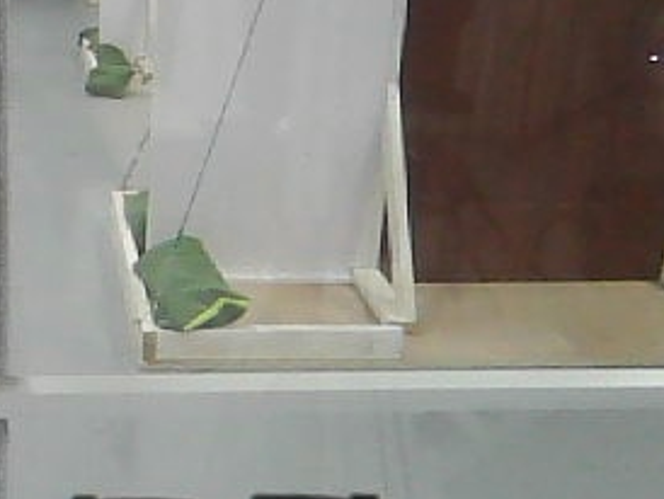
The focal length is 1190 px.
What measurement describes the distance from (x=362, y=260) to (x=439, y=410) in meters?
0.061

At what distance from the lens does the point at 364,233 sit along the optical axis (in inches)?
16.04

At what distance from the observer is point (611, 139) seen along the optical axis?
1.435ft

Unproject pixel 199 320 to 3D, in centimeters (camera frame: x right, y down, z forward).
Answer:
(-4.4, 2.4, 39.7)

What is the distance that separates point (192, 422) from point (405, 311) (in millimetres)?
82

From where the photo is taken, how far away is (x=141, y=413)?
395 mm

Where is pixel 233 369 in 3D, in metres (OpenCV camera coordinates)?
(-0.033, 0.041, 0.404)

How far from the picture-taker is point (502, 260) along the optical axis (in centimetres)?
43.2

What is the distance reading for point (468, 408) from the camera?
1.378 ft

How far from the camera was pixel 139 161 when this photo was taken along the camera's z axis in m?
0.385

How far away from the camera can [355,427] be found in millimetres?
421

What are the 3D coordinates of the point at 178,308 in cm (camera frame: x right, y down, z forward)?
(-5.1, 2.0, 39.4)

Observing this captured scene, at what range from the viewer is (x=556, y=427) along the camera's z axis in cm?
43.8

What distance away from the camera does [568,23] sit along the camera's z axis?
0.415 m
